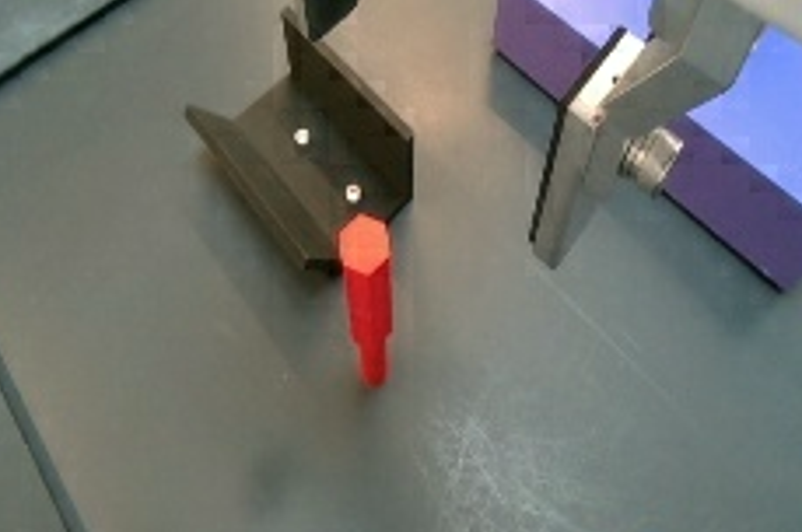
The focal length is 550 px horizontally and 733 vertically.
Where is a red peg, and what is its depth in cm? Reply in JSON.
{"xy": [365, 246], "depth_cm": 22.7}
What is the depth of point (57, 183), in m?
0.36
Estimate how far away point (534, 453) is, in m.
0.29
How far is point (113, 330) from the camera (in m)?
0.32
